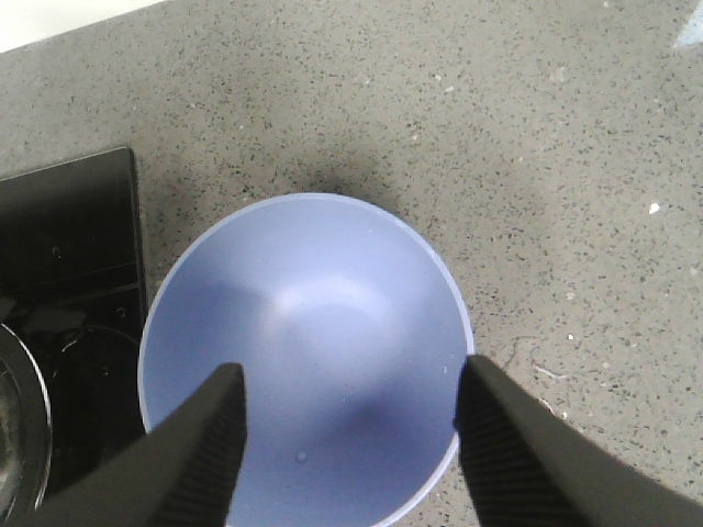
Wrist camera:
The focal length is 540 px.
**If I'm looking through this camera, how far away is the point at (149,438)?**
around 0.083 m

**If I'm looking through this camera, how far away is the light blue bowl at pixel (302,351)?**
around 0.304 m

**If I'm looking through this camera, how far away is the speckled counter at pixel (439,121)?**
around 0.332 m

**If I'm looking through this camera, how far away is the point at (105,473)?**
around 0.074 m

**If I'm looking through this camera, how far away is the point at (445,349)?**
around 0.250 m

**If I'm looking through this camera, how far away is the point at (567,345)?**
around 0.286 m

